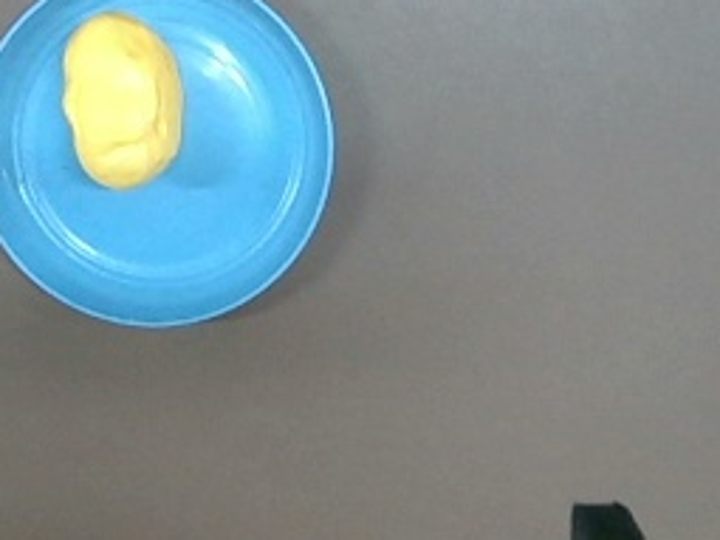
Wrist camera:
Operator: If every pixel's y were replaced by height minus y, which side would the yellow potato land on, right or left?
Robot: Left.
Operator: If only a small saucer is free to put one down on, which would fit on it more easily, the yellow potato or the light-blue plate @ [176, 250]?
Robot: The yellow potato.
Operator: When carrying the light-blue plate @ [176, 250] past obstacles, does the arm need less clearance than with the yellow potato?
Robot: No.
